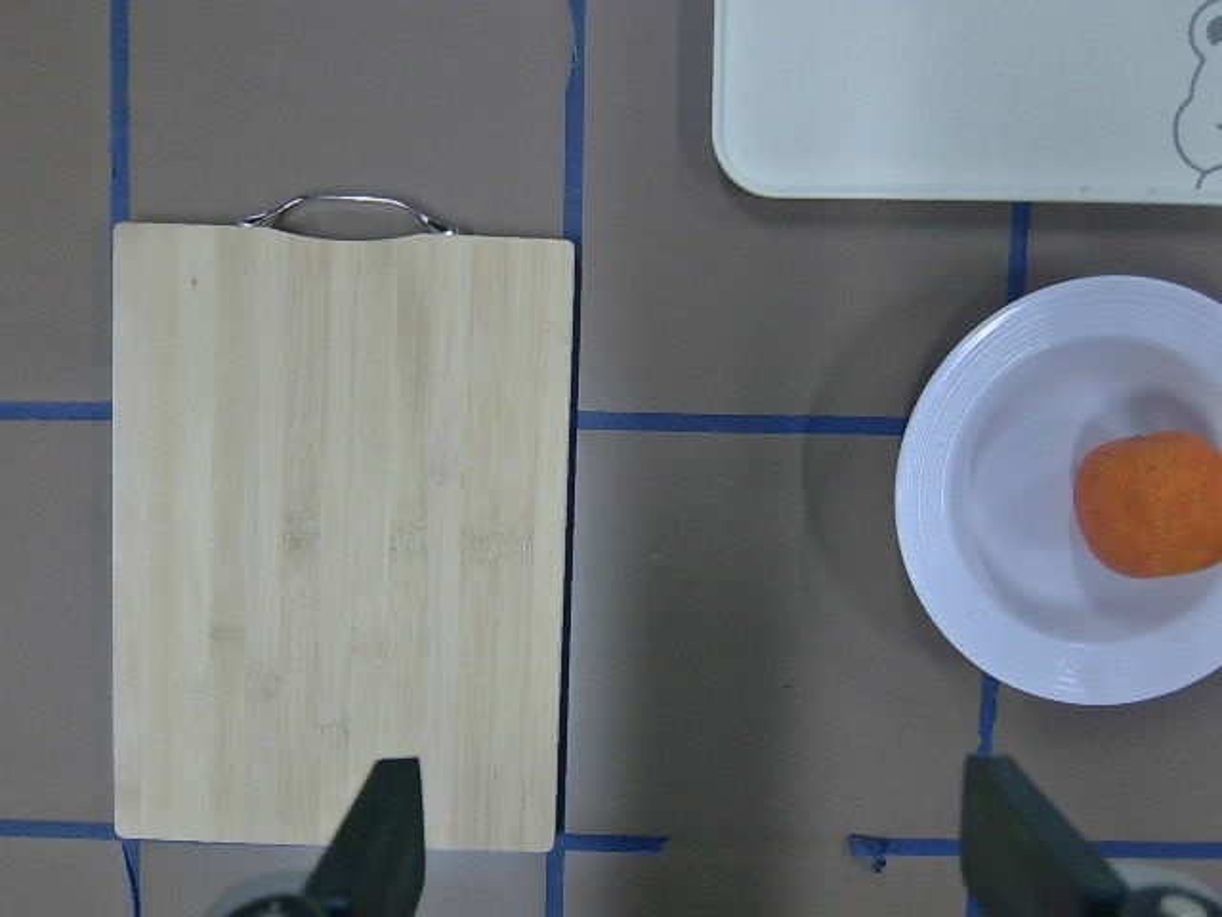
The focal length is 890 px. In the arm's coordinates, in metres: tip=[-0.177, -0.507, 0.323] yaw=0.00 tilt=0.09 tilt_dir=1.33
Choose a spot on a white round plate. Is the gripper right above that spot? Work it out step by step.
White round plate: at (1093, 362)
Where the gripper would land: (632, 549)
Gap right in the picture: about 0.243 m
Gap up in the picture: about 0.095 m
Picture right, in the arm's axes = (cos(yaw), sin(yaw)) = (cos(0.00), sin(0.00)) = (1.000, 0.000)
Picture up, in the arm's axes = (-sin(yaw), cos(yaw)) = (0.000, 1.000)
Move = gap right * picture right + gap up * picture up = 0.243 * (1.000, 0.000) + 0.095 * (0.000, 1.000) = (0.243, 0.095) m
Goal = tip + move = (-0.177, -0.507) + (0.243, 0.095) = (0.066, -0.412) m
Distance to move = sqrt(0.243^2 + 0.095^2) = 0.261 m
Lined up (within 0.02 m)? 0.261 >= 0.02, so no
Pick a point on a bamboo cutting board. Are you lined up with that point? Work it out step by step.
Bamboo cutting board: at (340, 411)
Where the gripper would land: (632, 549)
Gap right in the picture: about -0.151 m
Gap up in the picture: about 0.079 m
Picture right, in the arm's axes = (cos(yaw), sin(yaw)) = (cos(0.00), sin(0.00)) = (1.000, 0.000)
Picture up, in the arm's axes = (-sin(yaw), cos(yaw)) = (0.000, 1.000)
Move = gap right * picture right + gap up * picture up = -0.151 * (1.000, 0.000) + 0.079 * (0.000, 1.000) = (-0.151, 0.079) m
Goal = tip + move = (-0.177, -0.507) + (-0.151, 0.079) = (-0.328, -0.428) m
Distance to move = sqrt((-0.151)^2 + 0.079^2) = 0.170 m
Lined up (within 0.02 m)? 0.170 >= 0.02, so no
